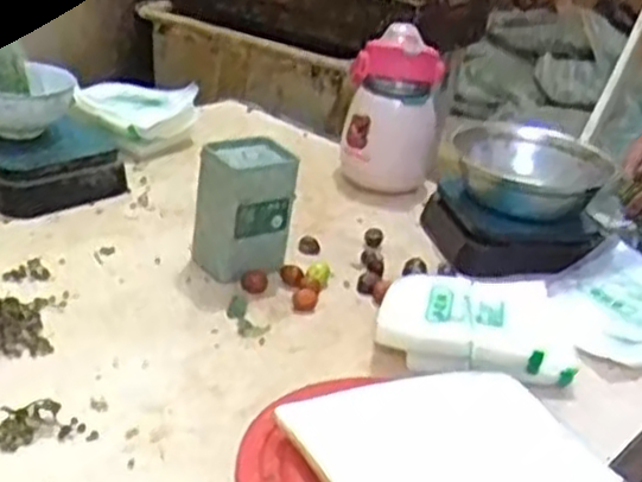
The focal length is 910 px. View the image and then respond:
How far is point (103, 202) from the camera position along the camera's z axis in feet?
3.33

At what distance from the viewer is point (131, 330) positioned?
780mm

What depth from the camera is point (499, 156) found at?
1116 millimetres

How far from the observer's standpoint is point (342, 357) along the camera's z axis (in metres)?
0.78

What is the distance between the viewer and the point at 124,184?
1.04m

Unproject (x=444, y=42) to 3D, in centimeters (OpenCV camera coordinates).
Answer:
(30.1, -48.4, 220.3)

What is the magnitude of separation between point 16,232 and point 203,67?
1.14 meters

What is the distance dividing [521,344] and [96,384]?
0.35 m

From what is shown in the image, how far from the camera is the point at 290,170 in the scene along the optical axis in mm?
878

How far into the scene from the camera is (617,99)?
6.078 ft

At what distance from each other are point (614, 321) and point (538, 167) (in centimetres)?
27.5

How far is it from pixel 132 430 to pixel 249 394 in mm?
92

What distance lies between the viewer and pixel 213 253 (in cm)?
87.7

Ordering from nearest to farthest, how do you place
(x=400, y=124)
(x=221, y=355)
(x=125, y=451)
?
(x=125, y=451) → (x=221, y=355) → (x=400, y=124)

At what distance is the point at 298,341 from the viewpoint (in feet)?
2.59

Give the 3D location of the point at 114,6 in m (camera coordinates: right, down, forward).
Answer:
(-0.475, -0.540, 2.103)

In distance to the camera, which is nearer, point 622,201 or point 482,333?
point 482,333

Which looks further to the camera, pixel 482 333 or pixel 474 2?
pixel 474 2

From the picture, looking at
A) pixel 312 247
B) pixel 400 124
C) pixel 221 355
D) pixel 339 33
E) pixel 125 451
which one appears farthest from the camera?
pixel 339 33

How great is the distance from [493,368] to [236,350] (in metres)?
0.21

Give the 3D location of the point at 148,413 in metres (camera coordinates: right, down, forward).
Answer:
(-0.127, 0.128, 0.677)

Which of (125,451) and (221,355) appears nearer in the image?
(125,451)

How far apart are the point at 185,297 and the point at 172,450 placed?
0.23m
